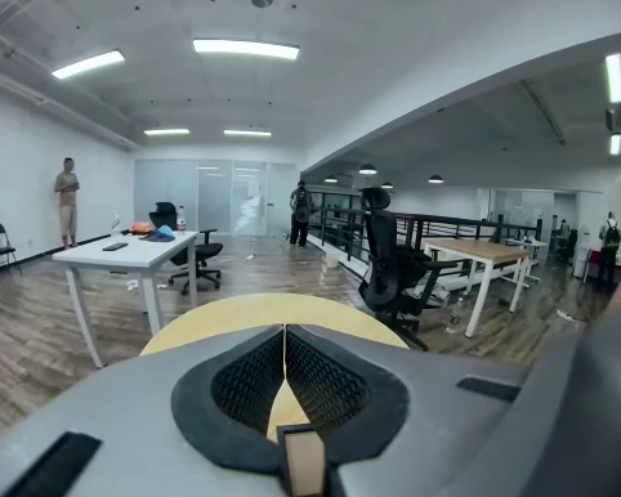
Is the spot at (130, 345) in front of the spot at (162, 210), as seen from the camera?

yes

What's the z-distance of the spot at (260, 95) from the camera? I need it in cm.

385 centimetres

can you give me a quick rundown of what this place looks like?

it's a big, open office-like room with white walls, a wood-look floor and bright ceiling lights. there are a few tables and black office chairs around, plus some litter on the floor. a few people are standing around, and there's a dark railing toward the right.

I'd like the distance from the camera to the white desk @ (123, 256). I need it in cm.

69 centimetres

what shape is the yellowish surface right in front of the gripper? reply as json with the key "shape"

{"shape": "round"}

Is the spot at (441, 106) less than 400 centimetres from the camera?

yes

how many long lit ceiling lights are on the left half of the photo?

four lights

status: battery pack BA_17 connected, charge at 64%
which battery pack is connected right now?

the connected battery pack is BA_17.

